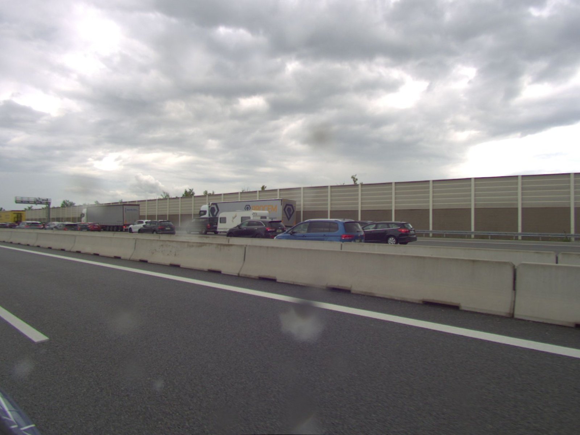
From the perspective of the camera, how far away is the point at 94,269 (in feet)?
36.4

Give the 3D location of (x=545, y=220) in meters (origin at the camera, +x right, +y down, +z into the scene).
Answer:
(23.63, 0.26, 33.77)

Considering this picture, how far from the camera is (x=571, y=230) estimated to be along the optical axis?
32.8 metres

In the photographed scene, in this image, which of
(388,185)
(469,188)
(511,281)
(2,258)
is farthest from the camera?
(388,185)

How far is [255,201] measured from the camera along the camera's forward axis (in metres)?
44.8

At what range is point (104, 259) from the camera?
558 inches

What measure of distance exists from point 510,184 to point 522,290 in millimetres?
35290

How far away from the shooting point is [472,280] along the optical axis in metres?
5.85

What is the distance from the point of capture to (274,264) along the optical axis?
28.1 ft

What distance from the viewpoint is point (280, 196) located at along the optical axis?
1957 inches

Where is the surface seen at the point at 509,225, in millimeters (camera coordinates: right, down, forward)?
(21215, 754, 35223)

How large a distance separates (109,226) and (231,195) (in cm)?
1919

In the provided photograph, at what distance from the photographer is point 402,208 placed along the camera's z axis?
133ft

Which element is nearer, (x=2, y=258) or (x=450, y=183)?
(x=2, y=258)

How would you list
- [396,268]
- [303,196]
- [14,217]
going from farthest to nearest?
[14,217]
[303,196]
[396,268]

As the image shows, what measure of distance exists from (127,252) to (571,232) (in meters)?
36.8

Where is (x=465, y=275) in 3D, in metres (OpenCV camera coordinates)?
(2.84, 0.91, 5.89)

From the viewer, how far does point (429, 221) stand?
1536 inches

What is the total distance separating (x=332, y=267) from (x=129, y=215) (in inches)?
2035

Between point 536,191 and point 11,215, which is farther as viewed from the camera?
point 11,215

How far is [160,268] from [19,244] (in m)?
17.7

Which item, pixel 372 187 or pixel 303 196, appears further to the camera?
pixel 303 196

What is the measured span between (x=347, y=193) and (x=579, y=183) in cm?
2205
